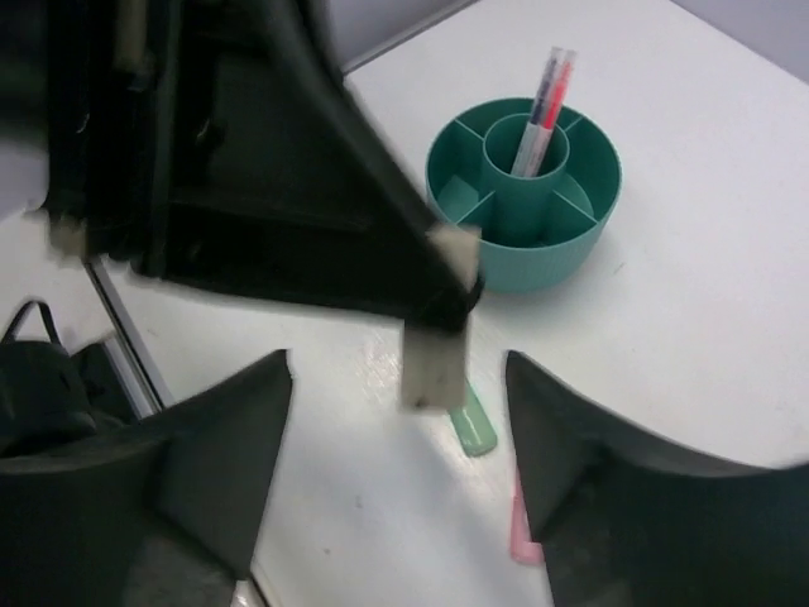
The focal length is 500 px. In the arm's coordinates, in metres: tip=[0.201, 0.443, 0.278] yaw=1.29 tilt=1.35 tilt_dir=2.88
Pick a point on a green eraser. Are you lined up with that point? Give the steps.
Green eraser: pixel (475, 424)
Spot straight below the gripper: (397, 368)
Gap right in the picture ≈ 0.029 m
Gap up in the picture ≈ 0.041 m, after correcting for the viewing angle (in raw pixels, the point is below the landing spot)
Picture right, in the arm's axes = (cos(yaw), sin(yaw)) = (cos(1.29), sin(1.29)) = (0.277, 0.961)
Picture up, in the arm's axes = (-sin(yaw), cos(yaw)) = (-0.961, 0.277)
Move = gap right × picture right + gap up × picture up = 0.029 × (0.277, 0.961) + 0.041 × (-0.961, 0.277) = (-0.031, 0.039) m
Target = tip + move = (0.201, 0.443) + (-0.031, 0.039) = (0.170, 0.482) m
Length of the move = √((-0.031)² + 0.039²) = 0.050 m
Lined up (within 0.02 m)? 0.050 ≥ 0.02, so no
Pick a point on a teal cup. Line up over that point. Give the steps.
Teal cup: pixel (544, 266)
Spot straight below the gripper: (397, 368)
Gap right in the picture ≈ 0.084 m
Gap up in the picture ≈ 0.143 m
Picture right, in the arm's axes = (cos(yaw), sin(yaw)) = (cos(1.29), sin(1.29)) = (0.277, 0.961)
Picture up, in the arm's axes = (-sin(yaw), cos(yaw)) = (-0.961, 0.277)
Move = gap right × picture right + gap up × picture up = 0.084 × (0.277, 0.961) + 0.143 × (-0.961, 0.277) = (-0.114, 0.120) m
Target = tip + move = (0.201, 0.443) + (-0.114, 0.120) = (0.087, 0.563) m
Length of the move = √((-0.114)² + 0.120²) = 0.166 m
Lined up to begin with (within 0.02 m)? 0.166 ≥ 0.02, so no
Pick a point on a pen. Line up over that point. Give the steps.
Pen: pixel (541, 101)
Spot straight below the gripper: (397, 368)
Gap right in the picture ≈ 0.085 m
Gap up in the picture ≈ 0.240 m
Picture right, in the arm's axes = (cos(yaw), sin(yaw)) = (cos(1.29), sin(1.29)) = (0.277, 0.961)
Picture up, in the arm's axes = (-sin(yaw), cos(yaw)) = (-0.961, 0.277)
Move = gap right × picture right + gap up × picture up = 0.085 × (0.277, 0.961) + 0.240 × (-0.961, 0.277) = (-0.207, 0.148) m
Target = tip + move = (0.201, 0.443) + (-0.207, 0.148) = (-0.006, 0.591) m
Length of the move = √((-0.207)² + 0.148²) = 0.254 m
Lined up to begin with (within 0.02 m)? 0.254 ≥ 0.02, so no
